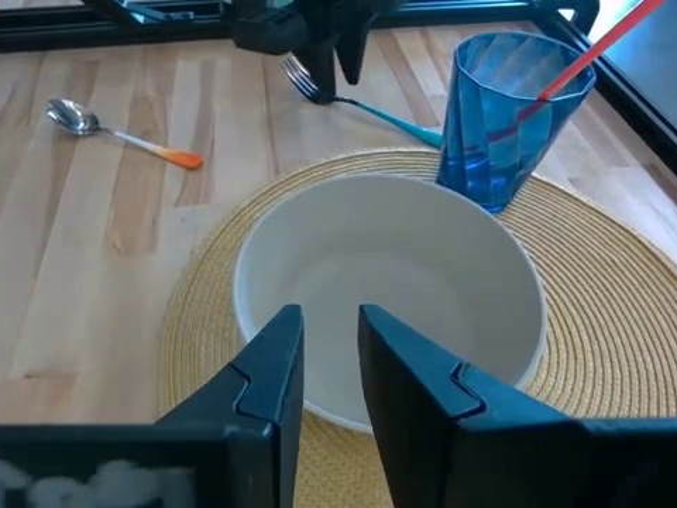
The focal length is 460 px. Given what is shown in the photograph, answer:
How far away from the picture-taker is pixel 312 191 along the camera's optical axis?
0.970ft

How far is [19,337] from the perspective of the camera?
0.943 ft

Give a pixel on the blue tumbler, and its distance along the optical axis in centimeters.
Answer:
(504, 120), 30.6 centimeters

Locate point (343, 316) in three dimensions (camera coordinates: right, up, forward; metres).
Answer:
(0.003, -0.042, 0.311)

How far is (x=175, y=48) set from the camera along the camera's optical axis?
52.5 centimetres

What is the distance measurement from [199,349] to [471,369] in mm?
247

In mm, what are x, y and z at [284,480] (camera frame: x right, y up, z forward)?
(-8, -33, 66)

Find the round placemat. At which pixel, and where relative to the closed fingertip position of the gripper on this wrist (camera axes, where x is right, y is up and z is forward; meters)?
(638, 339), offset (0.195, -0.038, 0.208)

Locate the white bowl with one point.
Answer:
[391,304]

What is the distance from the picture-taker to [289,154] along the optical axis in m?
0.419

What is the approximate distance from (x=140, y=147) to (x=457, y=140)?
0.923ft

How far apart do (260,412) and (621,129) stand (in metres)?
0.517

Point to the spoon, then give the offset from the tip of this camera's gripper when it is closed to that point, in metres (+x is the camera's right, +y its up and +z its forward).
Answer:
[109,130], offset (-0.221, 0.137, 0.313)

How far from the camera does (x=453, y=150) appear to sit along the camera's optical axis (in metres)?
0.352

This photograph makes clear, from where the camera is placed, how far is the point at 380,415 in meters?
0.092

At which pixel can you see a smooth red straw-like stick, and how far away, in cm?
[595, 50], 23.5 cm

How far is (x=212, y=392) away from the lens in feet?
0.210

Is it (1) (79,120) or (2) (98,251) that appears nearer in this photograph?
(2) (98,251)

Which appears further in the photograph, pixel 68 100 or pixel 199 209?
pixel 68 100

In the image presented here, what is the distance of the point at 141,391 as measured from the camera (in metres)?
0.272

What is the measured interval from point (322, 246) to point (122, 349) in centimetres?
15.0

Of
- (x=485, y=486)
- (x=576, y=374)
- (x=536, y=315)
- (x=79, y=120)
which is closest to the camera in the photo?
(x=485, y=486)
